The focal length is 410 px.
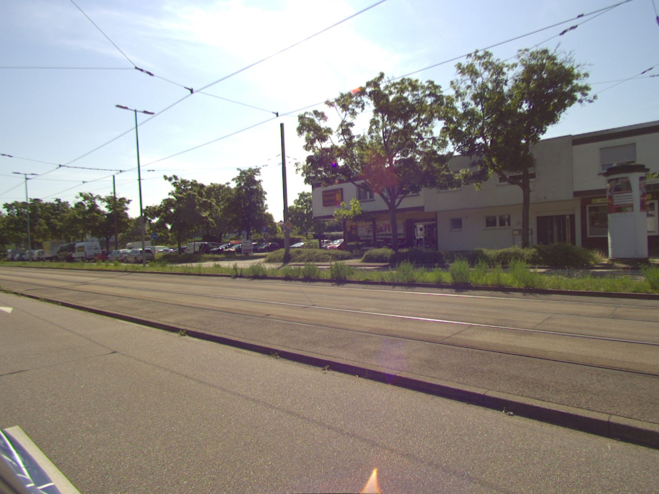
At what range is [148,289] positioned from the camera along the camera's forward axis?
51.2 ft

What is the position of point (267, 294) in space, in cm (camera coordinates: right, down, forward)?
(-186, 139, 1237)

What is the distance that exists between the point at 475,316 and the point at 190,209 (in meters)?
39.0

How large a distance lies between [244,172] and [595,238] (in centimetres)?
3448

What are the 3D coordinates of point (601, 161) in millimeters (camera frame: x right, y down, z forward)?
(15748, -4811, 23417)

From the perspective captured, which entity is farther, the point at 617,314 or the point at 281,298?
the point at 281,298

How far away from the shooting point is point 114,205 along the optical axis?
54902 mm

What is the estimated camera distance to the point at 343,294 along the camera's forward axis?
1158cm

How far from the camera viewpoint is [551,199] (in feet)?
82.3

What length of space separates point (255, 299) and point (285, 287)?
2671mm

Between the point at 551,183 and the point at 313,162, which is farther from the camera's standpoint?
the point at 551,183

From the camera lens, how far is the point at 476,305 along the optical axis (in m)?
8.75

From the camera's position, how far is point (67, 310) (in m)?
11.6

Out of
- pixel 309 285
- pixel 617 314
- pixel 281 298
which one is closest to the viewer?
pixel 617 314

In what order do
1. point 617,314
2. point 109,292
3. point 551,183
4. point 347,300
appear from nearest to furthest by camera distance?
point 617,314 < point 347,300 < point 109,292 < point 551,183

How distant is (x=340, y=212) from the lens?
107ft

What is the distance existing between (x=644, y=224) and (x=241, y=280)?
55.5ft

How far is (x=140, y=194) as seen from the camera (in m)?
26.8

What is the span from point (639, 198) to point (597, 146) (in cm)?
804

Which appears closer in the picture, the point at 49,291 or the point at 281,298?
the point at 281,298

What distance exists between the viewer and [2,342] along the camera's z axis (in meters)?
7.27

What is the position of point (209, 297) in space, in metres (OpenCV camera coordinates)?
(-3.58, 1.47, 12.35)

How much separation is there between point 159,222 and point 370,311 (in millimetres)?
39103
